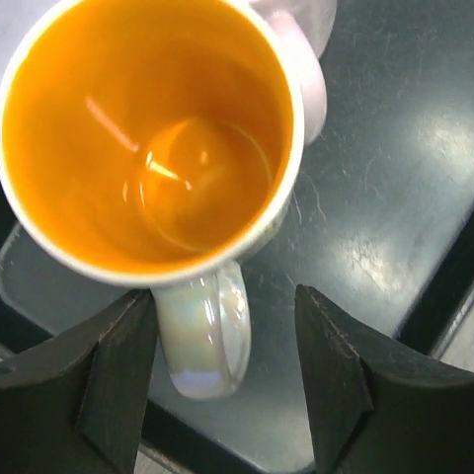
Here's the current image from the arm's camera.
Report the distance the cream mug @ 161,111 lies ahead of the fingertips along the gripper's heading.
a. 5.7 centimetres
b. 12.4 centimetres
a
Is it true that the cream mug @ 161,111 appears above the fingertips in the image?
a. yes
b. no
a
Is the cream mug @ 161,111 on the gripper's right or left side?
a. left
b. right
a
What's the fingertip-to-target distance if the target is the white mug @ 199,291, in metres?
0.012 metres
